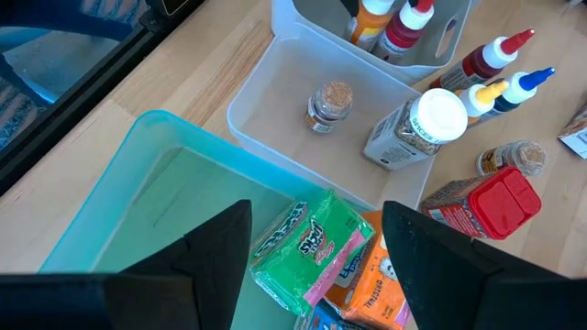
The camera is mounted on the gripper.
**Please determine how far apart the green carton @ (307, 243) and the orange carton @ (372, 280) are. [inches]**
1.8

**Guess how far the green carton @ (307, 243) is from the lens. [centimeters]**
17.6

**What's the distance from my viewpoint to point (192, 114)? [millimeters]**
313

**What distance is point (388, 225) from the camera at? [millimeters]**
100

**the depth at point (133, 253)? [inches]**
10.7

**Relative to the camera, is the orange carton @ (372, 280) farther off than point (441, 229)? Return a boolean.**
true

